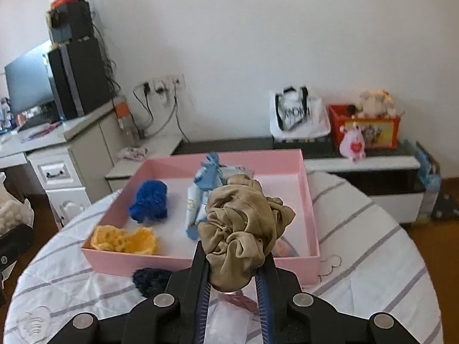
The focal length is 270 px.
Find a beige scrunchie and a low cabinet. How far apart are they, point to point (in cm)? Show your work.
Beige scrunchie: pixel (243, 224), depth ≈ 10.7 cm
Low cabinet: pixel (363, 163), depth ≈ 111.1 cm
Difference across the image ≈ 60.9 cm
Depth difference = 111.1 - 10.7 = 100.4 cm
Distance = sqrt(difference across the image^2 + depth difference^2) = sqrt(60.9^2 + 100.4^2) = 117.4 cm
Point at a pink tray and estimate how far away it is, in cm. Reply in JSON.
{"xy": [177, 262], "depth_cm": 27.8}
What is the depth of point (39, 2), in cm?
113.0
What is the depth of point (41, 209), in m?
1.971
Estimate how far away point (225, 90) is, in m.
1.375
